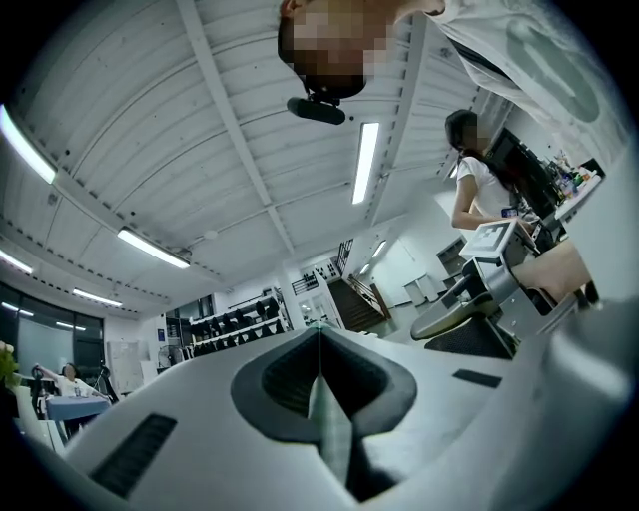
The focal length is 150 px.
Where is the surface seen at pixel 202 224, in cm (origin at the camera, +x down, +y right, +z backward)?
(-46.8, -168.9, -187.0)

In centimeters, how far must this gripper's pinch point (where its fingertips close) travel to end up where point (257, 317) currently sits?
286.4

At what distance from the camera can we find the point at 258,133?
1.233 m

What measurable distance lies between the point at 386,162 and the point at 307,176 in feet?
4.518

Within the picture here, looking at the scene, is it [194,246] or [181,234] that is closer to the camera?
[181,234]

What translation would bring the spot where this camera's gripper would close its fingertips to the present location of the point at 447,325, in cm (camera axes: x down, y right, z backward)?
(2.8, 14.3, -2.4)

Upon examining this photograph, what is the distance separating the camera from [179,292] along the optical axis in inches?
117.40

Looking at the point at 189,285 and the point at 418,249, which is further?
the point at 418,249

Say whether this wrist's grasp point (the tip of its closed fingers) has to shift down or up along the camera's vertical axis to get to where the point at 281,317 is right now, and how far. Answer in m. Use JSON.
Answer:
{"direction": "down", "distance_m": 0.994}

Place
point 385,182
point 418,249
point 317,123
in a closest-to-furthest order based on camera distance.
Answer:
point 317,123, point 385,182, point 418,249

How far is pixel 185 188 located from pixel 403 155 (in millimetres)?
3262

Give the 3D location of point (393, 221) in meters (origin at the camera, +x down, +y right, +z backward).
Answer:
(-0.977, 2.124, -3.901)

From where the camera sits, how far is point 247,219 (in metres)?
2.204

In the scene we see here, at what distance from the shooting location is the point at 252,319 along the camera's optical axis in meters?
2.500

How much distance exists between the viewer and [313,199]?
94.46 inches

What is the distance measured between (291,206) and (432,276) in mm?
4015

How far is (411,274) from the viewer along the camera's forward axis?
4.355 meters

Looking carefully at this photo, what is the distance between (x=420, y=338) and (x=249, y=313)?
119.71 inches

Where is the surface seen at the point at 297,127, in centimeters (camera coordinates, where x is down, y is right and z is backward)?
(-138.7, -22.3, -132.5)

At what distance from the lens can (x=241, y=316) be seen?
243.2cm

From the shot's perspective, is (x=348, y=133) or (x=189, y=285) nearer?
(x=348, y=133)

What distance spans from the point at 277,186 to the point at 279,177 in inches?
5.44

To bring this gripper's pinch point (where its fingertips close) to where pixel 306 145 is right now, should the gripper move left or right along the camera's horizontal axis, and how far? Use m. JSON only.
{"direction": "left", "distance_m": 0.147}

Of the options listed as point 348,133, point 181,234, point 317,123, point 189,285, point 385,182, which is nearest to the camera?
point 317,123

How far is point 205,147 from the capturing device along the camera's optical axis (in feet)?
3.621

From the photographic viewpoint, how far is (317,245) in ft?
11.411

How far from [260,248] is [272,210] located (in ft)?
3.958
